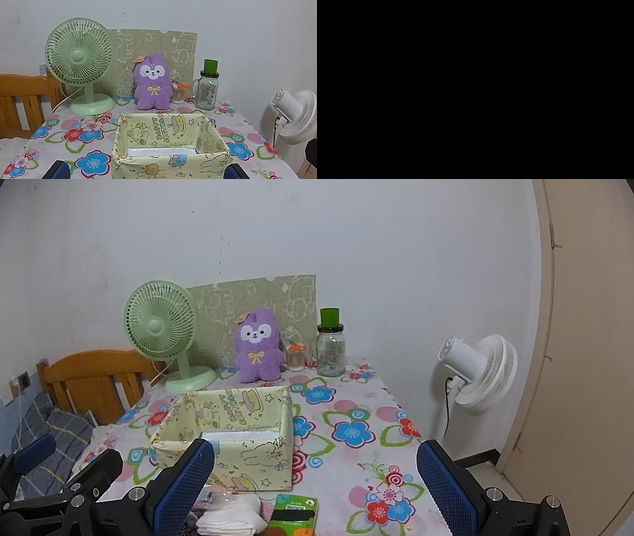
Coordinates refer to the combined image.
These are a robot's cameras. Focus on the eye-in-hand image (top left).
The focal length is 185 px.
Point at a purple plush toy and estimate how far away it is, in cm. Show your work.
Location: (151, 86)
Edge pixels: (134, 83), (171, 81)
Span in the image = √((171 - 134)² + (83 - 81)²) = 37 px
Real span ≈ 13.5 cm
Depth = focal length × real span / span in the image = 185 × 13.5 / 37 = 67.5 cm
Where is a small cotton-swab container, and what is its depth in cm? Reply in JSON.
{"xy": [179, 94], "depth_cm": 71.6}
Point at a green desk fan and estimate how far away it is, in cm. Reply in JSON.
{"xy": [81, 64], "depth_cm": 50.8}
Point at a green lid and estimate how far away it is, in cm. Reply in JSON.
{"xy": [210, 67], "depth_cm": 62.5}
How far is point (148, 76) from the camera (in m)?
0.662
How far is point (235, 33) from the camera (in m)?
0.703
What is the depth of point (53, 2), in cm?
60.7
